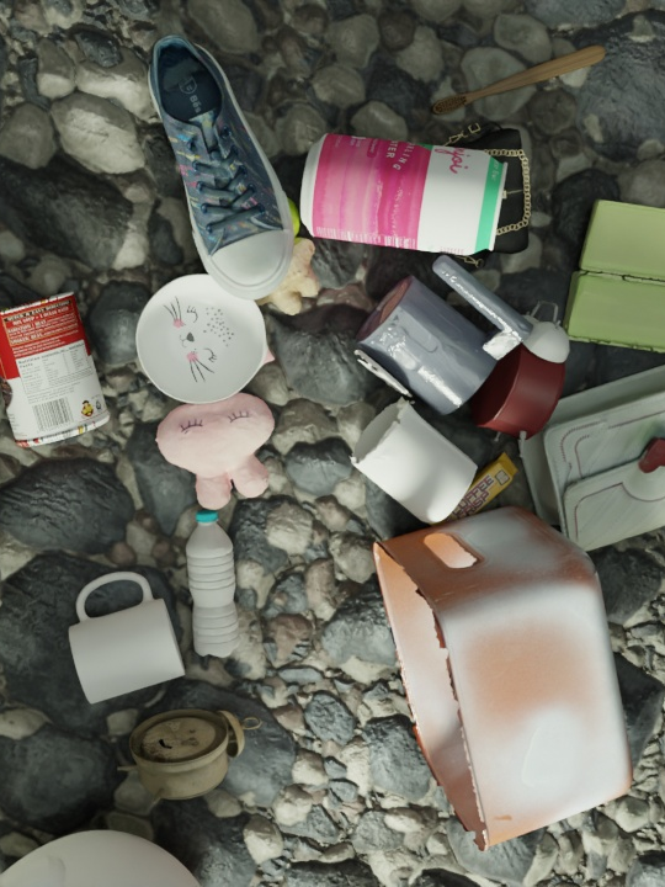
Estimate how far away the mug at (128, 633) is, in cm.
105.1
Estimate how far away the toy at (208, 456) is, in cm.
103.6
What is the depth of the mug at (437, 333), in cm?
100.9
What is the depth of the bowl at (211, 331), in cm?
101.5
